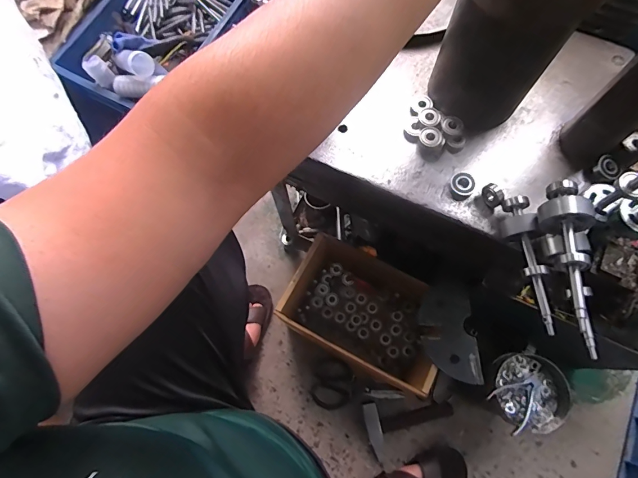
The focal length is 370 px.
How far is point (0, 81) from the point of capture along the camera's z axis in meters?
0.648

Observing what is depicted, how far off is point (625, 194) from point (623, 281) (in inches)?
7.62

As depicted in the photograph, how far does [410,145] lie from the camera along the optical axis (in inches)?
20.87

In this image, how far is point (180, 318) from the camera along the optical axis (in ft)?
1.488

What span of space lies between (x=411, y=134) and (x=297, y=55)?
34.8 centimetres

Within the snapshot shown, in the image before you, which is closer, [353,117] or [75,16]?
[353,117]

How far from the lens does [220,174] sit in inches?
8.62

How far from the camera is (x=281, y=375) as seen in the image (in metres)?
0.868

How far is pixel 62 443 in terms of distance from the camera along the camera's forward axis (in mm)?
232

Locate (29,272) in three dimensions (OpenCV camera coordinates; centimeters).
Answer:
(-13.5, 1.6, 17.3)

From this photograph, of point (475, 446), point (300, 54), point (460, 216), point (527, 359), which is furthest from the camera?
point (475, 446)

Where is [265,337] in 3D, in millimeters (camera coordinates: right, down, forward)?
(-128, 236, 892)

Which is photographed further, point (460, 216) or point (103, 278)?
point (460, 216)

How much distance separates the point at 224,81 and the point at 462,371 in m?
0.627

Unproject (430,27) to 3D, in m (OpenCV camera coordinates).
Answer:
(0.170, -0.322, 0.564)

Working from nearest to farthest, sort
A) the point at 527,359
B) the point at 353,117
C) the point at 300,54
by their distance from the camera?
the point at 300,54, the point at 353,117, the point at 527,359

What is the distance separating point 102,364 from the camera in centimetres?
21.5

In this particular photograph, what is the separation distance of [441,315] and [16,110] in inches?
33.53

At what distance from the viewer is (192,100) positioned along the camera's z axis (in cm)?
19.9

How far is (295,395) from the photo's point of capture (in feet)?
2.793

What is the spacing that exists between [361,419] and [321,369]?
13.8 centimetres

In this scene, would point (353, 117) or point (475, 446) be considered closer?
point (353, 117)

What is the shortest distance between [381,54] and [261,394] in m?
0.787
